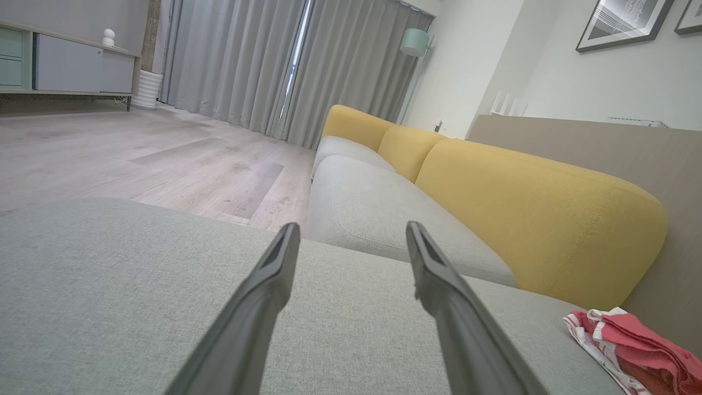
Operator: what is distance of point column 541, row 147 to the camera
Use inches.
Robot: 49.0
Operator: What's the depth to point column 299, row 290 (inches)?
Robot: 12.1
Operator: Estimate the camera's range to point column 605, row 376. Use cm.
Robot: 33.7
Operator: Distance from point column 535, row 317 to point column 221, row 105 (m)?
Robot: 3.819
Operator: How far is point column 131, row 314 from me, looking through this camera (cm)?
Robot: 21.6
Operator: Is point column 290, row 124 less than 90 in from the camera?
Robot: No
